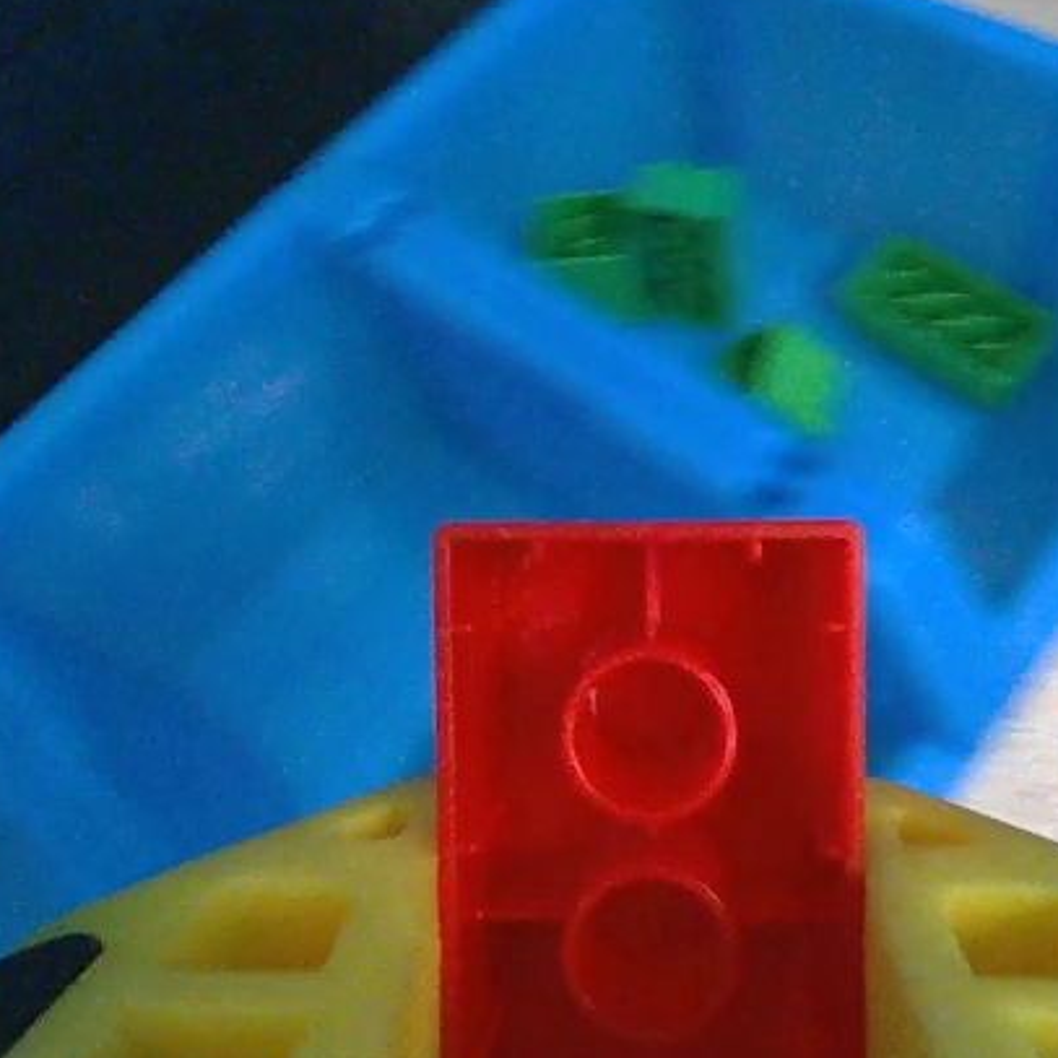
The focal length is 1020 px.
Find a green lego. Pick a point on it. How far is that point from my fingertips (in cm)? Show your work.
Where the fingertips would meet: at (650, 835), depth ≈ 9.3 cm
Green lego: at (934, 310), depth ≈ 34.6 cm
Forward = object depth - fingertip depth = 34.6 - 9.3 = 25.3 cm
Right of the fingertips ≈ 10.1 cm
Down from the fingertips ≈ -8.7 cm
Total distance = √(forward² + right² + down²) = √(25.3² + 10.1² + (-8.7)²) = 28.6 cm
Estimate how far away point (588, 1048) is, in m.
0.069
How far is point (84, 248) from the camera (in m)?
0.378
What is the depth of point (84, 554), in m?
0.287
